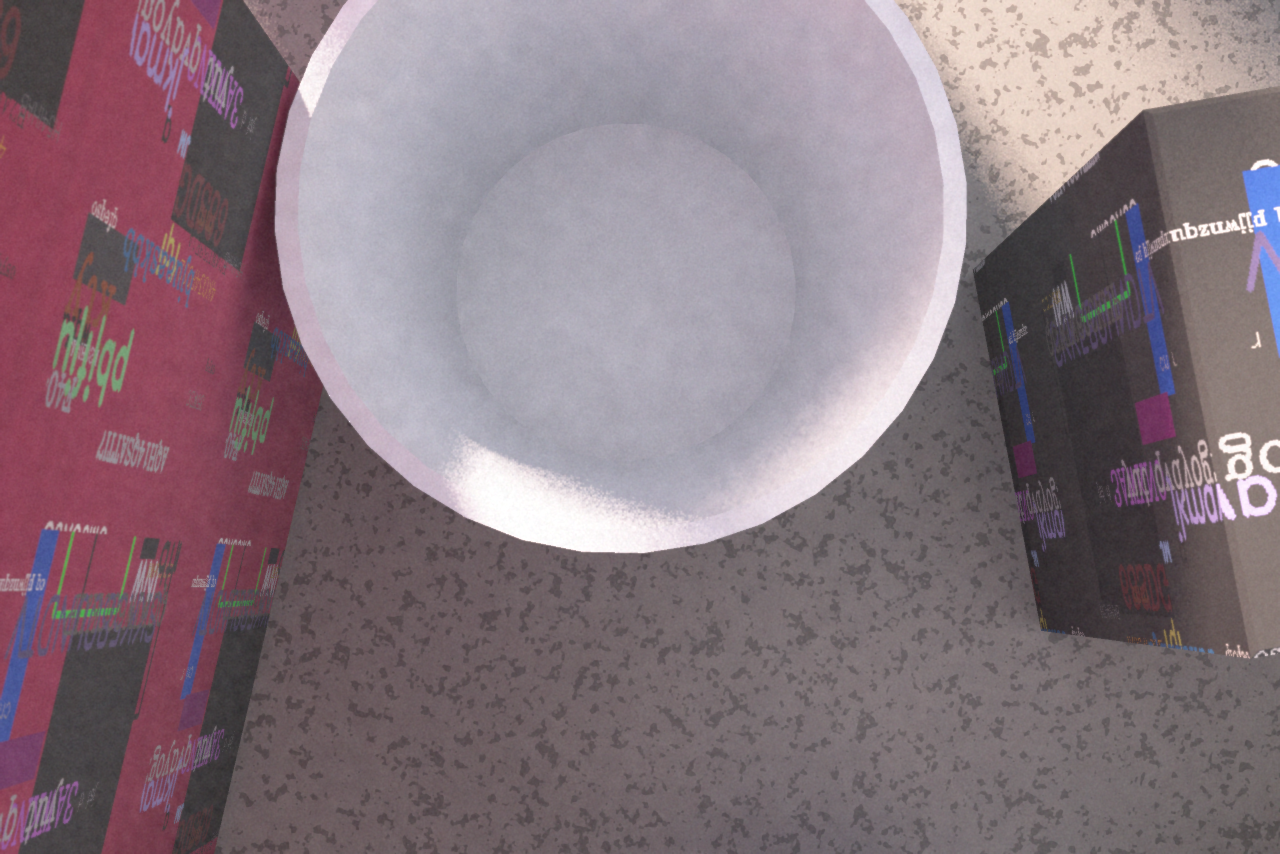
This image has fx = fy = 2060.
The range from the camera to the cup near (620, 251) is 349 millimeters.
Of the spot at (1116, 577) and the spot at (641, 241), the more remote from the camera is the spot at (641, 241).
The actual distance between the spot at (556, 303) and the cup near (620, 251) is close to 14 millimeters.
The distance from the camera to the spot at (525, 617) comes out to 348 millimeters.
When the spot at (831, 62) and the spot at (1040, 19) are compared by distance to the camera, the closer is the spot at (831, 62).
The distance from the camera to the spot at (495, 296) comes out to 348 millimeters.
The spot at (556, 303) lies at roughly 348 millimeters from the camera.
